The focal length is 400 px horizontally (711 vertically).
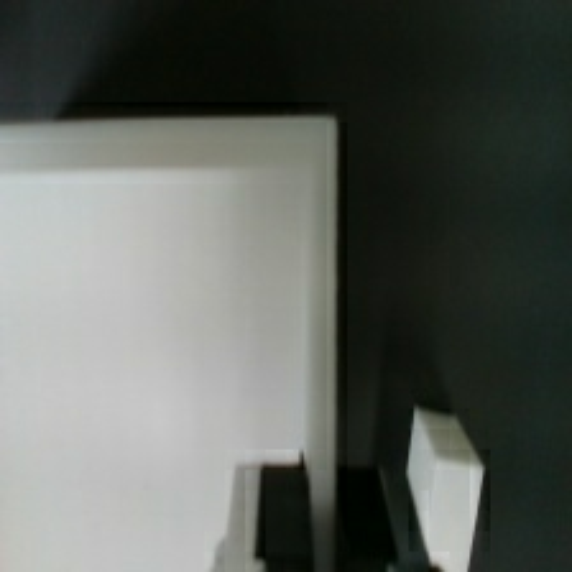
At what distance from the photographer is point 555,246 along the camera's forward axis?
7.49 inches

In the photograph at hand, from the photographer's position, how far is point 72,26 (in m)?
0.17

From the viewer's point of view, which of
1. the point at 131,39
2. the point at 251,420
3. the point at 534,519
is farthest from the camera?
the point at 534,519

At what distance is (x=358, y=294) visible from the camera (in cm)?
19.3

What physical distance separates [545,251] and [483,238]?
30 millimetres

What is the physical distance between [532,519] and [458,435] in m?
0.07

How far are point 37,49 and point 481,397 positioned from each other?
0.23 metres

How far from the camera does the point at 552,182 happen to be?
18.6cm

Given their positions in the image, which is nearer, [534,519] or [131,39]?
[131,39]

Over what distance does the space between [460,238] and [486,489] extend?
3.02 inches

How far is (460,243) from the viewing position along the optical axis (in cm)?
19.0

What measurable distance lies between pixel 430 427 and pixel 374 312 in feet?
0.13

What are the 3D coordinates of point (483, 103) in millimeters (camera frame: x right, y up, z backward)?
(86, 45, -181)

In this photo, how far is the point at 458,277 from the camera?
0.630ft

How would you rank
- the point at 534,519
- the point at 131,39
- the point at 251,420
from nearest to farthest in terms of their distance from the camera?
the point at 251,420 → the point at 131,39 → the point at 534,519

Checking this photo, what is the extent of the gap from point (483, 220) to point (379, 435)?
76 millimetres

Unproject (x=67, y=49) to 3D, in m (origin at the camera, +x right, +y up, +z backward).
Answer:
(-0.097, 0.057, -0.176)

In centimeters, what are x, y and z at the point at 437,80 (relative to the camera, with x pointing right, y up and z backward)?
(6.5, 5.0, -17.9)

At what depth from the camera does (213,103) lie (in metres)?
0.18

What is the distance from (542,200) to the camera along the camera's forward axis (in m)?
0.19

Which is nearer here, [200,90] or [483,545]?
[200,90]

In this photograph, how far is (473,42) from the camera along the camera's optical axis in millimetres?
177
